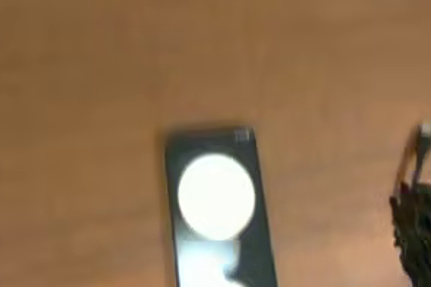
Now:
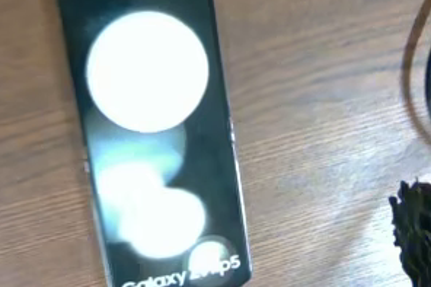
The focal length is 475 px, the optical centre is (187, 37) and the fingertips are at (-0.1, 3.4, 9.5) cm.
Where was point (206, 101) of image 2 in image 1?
[253, 220]
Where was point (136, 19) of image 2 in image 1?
[210, 159]
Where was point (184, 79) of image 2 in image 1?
[238, 202]
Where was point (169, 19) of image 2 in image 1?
[230, 160]
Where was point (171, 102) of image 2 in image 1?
[230, 218]
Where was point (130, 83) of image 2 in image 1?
[204, 202]
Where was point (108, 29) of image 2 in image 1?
[193, 164]
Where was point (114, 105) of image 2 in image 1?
[194, 218]
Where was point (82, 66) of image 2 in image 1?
[175, 187]
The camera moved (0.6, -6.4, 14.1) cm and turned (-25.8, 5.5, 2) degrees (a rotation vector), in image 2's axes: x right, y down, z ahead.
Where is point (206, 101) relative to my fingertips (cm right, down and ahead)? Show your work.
Same point in image 1: (253, 220)
Lens distortion: small
Without the rotation = (253, 220) rotated by (25.8, -5.5, -2) degrees = (206, -4)
Parallax in y = -4 - 101 = -105 px
Pixels from centre = -4 - 37 = -41 px
Depth = (focal length · move down - pixels from centre · move ahead) / parallax = (475 · (-6.4) - (-41) · 14.1) / (-105) = (-3040 - (-578.1)) / (-105) = -2461.9 / (-105) = 23.4 cm
Right of the camera = (x - centre x) · depth / focal length = (206 - 187) · 23.4 / 475 = 0.9 cm
Down from the camera = (y - centre y) · depth / focal length = (101 - 37) · 23.4 / 475 = 3.2 cm
Offset = (right, down, depth) - fingertips = (0.9, 3.2, 23.4) - (-0.1, 3.4, 9.5) = (1.0, -0.2, 13.9) cm
Is that point where the fingertips would close? no
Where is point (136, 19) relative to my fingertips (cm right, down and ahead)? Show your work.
Same point in image 1: (210, 159)
Lens distortion: small
Without the rotation = (210, 159) rotated by (25.8, -5.5, -2) degrees = (164, -59)
Parallax in y = -59 - 19 = -78 px
Pixels from centre = -59 - 37 = -96 px
Depth = (focal length · move down - pixels from centre · move ahead) / parallax = (475 · (-6.4) - (-96) · 14.1) / (-78) = (-3040 - (-1353.6)) / (-78) = -1686.4 / (-78) = 21.6 cm
Right of the camera = (x - centre x) · depth / focal length = (136 - 187) · 21.6 / 475 = -2.3 cm
Down from the camera = (y - centre y) · depth / focal length = (19 - 37) · 21.6 / 475 = -0.8 cm
Offset = (right, down, depth) - fingertips = (-2.3, -0.8, 21.6) - (-0.1, 3.4, 9.5) = (-2.2, -4.2, 12.1) cm
Is that point where the fingertips would close? no
